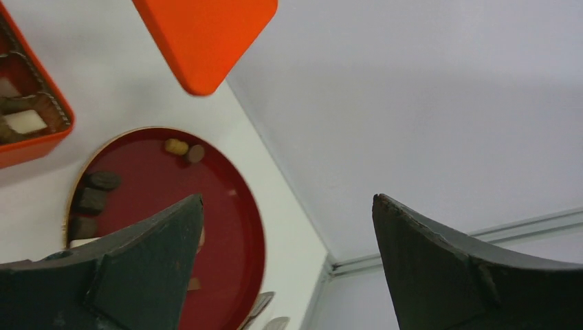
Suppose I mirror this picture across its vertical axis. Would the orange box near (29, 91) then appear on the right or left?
right
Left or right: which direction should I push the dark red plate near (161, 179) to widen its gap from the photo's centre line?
left
